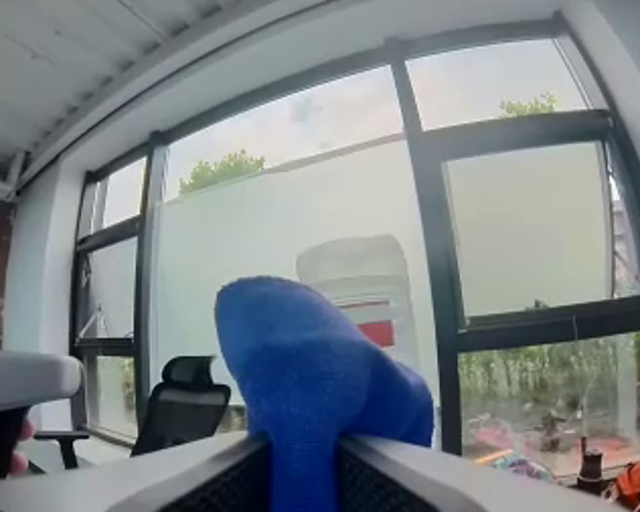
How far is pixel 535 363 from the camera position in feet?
3.55

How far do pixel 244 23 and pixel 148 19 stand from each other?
0.62 m

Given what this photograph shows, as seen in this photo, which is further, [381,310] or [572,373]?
[572,373]

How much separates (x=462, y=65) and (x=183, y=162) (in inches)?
69.83

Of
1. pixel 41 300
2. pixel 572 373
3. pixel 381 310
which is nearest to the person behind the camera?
pixel 381 310

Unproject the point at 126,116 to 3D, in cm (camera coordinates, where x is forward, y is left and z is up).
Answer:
(178.8, 128.8, 96.8)

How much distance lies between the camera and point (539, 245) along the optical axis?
1.12m

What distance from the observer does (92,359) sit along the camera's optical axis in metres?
1.96

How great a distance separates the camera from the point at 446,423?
998 mm

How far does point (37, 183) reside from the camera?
7.280 ft

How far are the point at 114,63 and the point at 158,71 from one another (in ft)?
1.41

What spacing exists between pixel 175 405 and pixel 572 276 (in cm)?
181.5

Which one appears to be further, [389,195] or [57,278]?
[57,278]

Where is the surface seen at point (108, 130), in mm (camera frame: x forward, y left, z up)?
(1869, 1496, 927)

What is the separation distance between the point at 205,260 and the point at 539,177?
1723mm

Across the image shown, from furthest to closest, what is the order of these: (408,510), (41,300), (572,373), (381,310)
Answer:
(41,300)
(572,373)
(381,310)
(408,510)

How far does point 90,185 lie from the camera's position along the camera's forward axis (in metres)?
2.27

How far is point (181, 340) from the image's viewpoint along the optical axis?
5.391 feet

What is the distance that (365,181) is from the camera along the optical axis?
1.43m

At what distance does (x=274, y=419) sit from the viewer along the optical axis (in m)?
0.09

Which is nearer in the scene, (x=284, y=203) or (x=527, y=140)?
(x=527, y=140)

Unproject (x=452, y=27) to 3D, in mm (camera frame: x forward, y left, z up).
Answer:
(1363, -692, 1212)

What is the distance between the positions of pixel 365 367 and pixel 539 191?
1.44m
